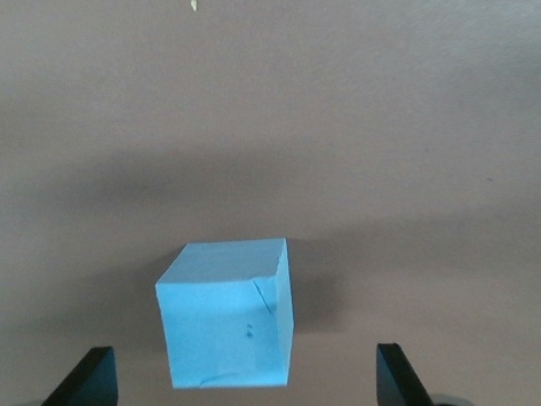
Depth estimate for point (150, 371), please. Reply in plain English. By my estimate, point (150, 371) is 0.296m from the camera.
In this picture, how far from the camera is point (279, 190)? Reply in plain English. In camera coordinates, point (279, 190) has a depth of 0.257m.
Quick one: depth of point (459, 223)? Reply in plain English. In this image, the depth of point (459, 223) is roughly 0.251m.
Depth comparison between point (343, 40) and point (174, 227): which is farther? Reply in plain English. From the camera's viewpoint, the farther of point (343, 40) and point (174, 227) is point (174, 227).
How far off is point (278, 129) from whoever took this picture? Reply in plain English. The camera is separated from point (278, 129) by 0.248m.
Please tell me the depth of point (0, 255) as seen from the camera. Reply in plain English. The estimated depth of point (0, 255) from the camera is 0.285m.
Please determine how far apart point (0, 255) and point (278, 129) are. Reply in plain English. The real-world distance between point (0, 255) and point (278, 129) is approximately 0.196m.
